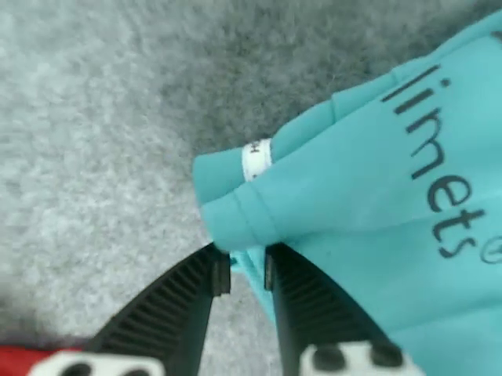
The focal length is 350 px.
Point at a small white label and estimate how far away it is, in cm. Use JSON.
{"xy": [256, 158], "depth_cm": 12.1}
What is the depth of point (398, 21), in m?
0.118
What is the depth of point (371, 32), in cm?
12.0
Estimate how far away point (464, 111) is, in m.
0.105
